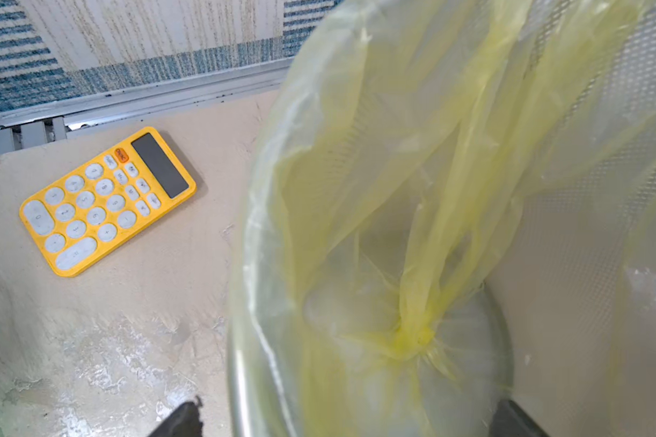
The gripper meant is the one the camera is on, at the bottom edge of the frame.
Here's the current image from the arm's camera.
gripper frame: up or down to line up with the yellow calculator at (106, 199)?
The gripper should go down.

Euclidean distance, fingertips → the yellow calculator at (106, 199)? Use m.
Looks like 0.349 meters.

